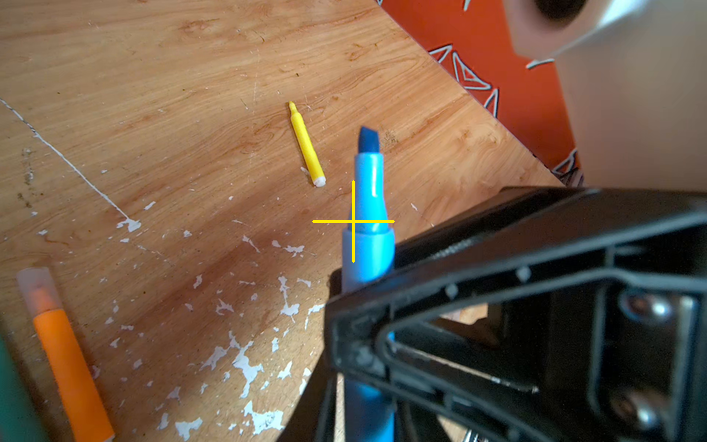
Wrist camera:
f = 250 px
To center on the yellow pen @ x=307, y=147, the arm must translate left.
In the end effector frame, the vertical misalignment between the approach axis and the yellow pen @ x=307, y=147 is 18 mm up.
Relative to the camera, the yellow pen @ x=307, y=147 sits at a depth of 301 mm.
